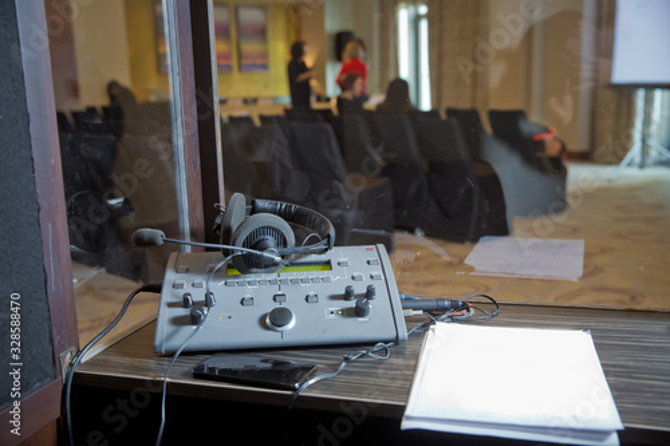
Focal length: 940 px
The camera sees the black smartphone located at [255, 370] at a depth of one hundred four centimetres.
The camera sees the gooseneck microphone located at [160, 239] at a depth of one hundred fifteen centimetres.
The camera sees the black headphone located at [271, 232] at a depth of one hundred seventeen centimetres.
The camera sees the headphone headband located at [298, 218] at a depth of one hundred twenty-seven centimetres.
The camera sees the white notepad located at [512, 385] at a depth of one hundred one centimetres.
Straight-line distance, the black headphone located at [271, 232] to the headphone headband located at [298, 218]: ten centimetres.
